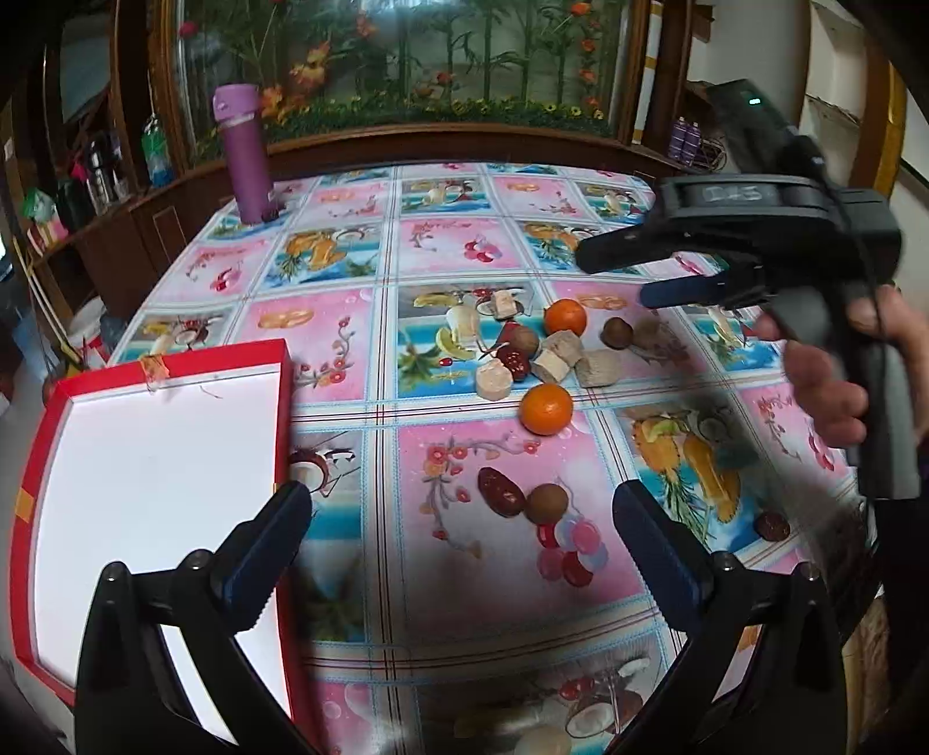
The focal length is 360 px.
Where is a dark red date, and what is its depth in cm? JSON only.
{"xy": [498, 492], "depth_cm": 17.5}
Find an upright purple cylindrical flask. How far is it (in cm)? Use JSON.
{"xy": [242, 154], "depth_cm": 34.1}
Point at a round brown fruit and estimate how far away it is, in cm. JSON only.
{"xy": [547, 503], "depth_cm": 16.5}
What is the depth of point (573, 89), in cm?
100.4
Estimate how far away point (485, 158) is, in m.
1.121
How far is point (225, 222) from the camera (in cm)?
41.5
